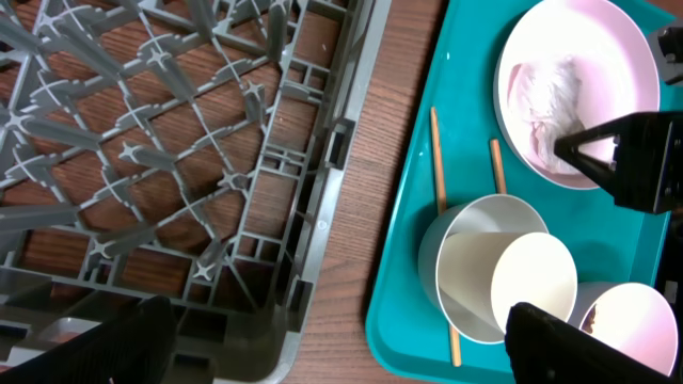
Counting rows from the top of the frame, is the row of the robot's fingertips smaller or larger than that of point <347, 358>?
Smaller.
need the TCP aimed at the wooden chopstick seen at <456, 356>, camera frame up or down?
Down.
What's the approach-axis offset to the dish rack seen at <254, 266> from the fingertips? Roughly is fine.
About 15 centimetres.
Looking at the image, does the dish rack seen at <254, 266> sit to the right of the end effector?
No.
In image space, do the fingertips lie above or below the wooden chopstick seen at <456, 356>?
Above.
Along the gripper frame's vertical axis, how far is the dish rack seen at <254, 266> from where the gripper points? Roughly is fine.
Down: 10 centimetres.
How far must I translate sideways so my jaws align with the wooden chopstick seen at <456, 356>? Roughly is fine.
Right: 11 centimetres.
